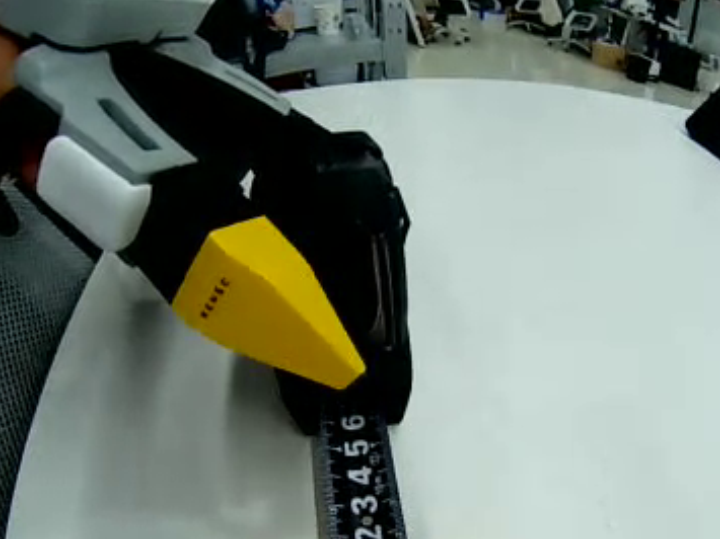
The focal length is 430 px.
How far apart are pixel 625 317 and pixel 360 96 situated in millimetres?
341

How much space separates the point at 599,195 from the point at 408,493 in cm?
23.8

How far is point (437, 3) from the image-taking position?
11.844 feet

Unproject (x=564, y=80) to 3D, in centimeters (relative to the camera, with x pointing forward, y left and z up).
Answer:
(291.9, -157.3, 157.8)

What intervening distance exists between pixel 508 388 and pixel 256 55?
0.966m

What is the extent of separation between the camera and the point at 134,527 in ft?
0.389

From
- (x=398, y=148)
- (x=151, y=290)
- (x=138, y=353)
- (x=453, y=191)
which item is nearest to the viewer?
(x=138, y=353)

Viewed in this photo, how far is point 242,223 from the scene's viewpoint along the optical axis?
0.107 meters

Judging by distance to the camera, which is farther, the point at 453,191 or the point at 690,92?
the point at 690,92

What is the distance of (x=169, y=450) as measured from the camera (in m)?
0.143

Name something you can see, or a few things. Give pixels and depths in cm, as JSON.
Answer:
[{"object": "tape measure case", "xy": [368, 294], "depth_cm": 12.3}, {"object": "thin numbered blade", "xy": [364, 489], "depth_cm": 11.5}]

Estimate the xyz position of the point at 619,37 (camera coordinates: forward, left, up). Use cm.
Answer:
(353.2, -268.8, 266.2)

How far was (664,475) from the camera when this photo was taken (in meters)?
0.118

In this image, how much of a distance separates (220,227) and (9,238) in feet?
0.687

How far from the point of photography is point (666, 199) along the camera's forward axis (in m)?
0.264

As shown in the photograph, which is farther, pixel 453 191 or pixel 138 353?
pixel 453 191

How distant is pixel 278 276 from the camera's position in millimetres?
103

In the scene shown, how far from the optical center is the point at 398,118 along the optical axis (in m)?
0.366
